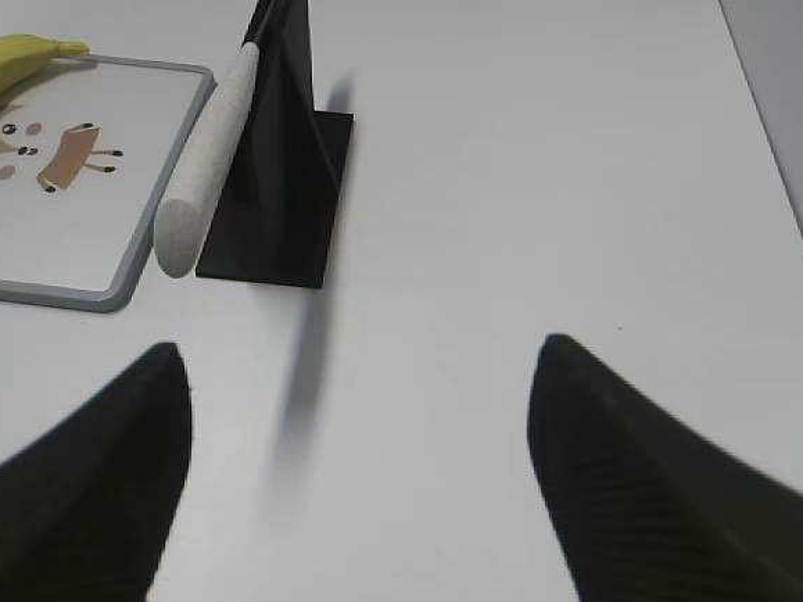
Which side of the handle would you tap to send it toward the middle of the picture, right or left?
1. right
2. left
-> 2.
Where should a robot be, right or left of the board at (71, 156), to push it away from the side edge of the picture it's nearest?
1. right
2. left
-> 2.
